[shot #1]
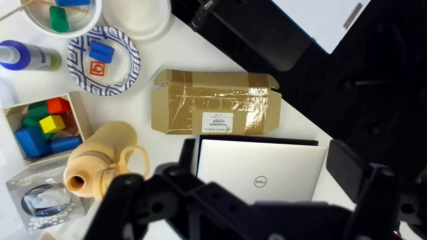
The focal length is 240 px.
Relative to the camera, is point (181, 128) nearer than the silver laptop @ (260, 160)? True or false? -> true
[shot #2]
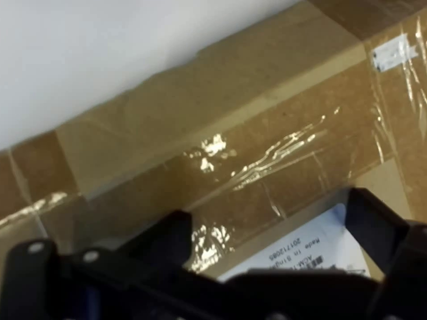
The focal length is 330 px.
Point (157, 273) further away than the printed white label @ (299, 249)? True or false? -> false
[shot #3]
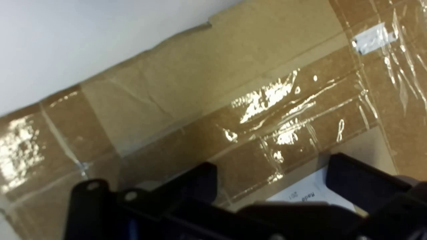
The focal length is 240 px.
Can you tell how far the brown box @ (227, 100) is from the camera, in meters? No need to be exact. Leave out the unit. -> 0.14
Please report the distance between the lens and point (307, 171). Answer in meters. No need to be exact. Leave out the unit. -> 0.15
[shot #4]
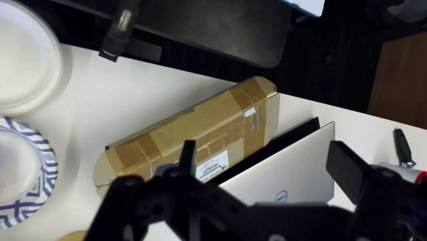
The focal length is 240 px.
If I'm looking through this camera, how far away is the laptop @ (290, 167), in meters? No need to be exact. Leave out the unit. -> 0.51
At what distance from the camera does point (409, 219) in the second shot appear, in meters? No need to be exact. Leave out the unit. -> 0.18
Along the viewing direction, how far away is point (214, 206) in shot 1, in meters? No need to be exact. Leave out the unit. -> 0.09
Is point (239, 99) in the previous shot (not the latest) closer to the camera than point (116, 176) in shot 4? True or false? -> true
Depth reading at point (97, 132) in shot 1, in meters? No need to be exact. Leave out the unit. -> 0.50
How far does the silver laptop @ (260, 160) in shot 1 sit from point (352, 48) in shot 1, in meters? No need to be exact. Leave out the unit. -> 1.28
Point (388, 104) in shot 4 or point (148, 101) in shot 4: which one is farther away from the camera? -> point (388, 104) in shot 4
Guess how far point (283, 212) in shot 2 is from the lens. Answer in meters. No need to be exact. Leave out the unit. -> 0.15
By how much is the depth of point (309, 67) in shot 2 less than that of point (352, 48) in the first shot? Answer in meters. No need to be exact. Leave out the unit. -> 1.37
